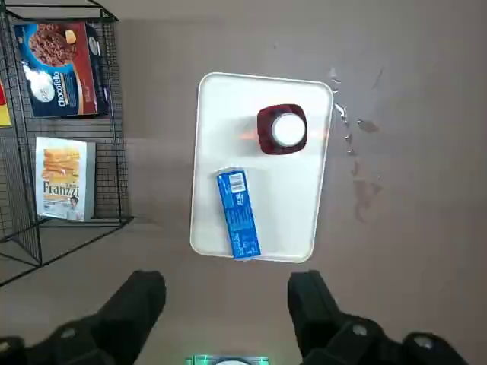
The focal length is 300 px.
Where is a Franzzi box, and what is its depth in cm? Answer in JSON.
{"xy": [62, 179], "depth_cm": 56.5}
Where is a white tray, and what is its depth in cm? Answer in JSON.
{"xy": [228, 115], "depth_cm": 58.9}
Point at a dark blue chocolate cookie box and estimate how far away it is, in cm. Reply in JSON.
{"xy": [62, 68], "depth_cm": 51.0}
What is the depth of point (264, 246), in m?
0.641
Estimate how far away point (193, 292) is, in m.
0.663
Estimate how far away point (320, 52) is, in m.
0.568
